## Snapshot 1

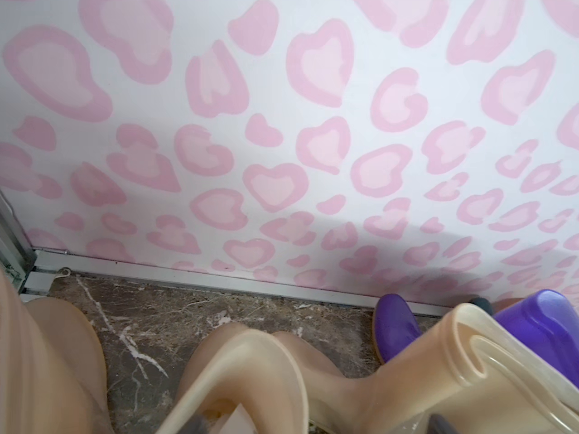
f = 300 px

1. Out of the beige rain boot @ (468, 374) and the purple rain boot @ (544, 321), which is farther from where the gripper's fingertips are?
the purple rain boot
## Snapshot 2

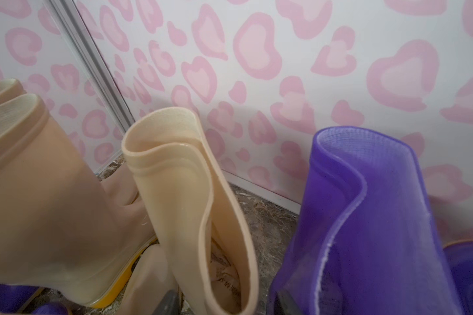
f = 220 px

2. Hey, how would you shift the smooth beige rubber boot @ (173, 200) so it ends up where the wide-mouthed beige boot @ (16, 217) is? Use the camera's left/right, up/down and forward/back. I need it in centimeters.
left: 14.6 cm, down: 1.6 cm, forward: 2.8 cm
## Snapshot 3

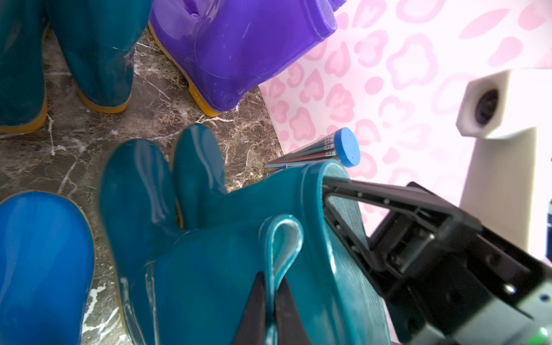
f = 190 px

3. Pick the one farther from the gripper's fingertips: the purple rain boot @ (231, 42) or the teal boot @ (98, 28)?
the purple rain boot
